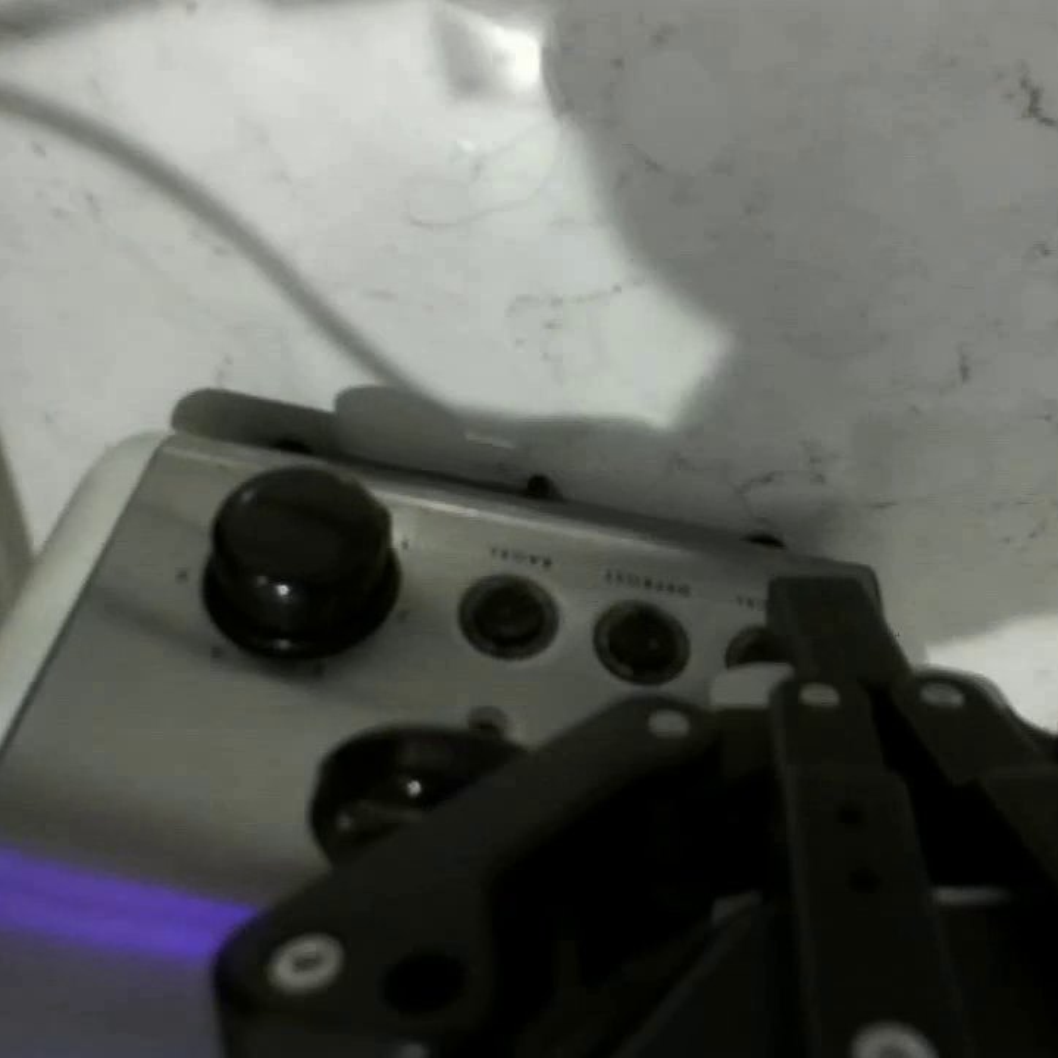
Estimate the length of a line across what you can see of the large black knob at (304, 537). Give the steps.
Physical span ≈ 3.1 cm
Endpoints: (293, 659), (312, 467)
Span in pixels = √((312 − 293)² + (659 − 467)²) = 193 px
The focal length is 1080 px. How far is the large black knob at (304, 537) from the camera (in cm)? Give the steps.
Distance = focal length × physical span ÷ span in pixels = 1080 × 3.1 ÷ 193 = 17.3 cm
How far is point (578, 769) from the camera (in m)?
0.111
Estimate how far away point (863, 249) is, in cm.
16.8
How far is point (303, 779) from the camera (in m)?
0.160
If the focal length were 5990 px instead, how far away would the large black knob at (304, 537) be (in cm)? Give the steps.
Distance = focal length × physical span ÷ span in pixels = 5990 × 3.1 ÷ 193 = 96.2 cm
